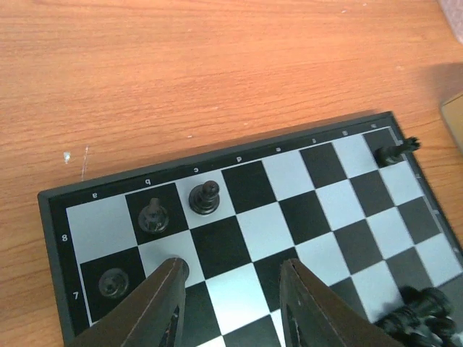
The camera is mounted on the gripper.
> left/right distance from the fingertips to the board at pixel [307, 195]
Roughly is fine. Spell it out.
Two inches to the right
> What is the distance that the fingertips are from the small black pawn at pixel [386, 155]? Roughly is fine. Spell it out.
Seven inches
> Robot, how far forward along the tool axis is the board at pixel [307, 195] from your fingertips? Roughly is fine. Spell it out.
Four inches
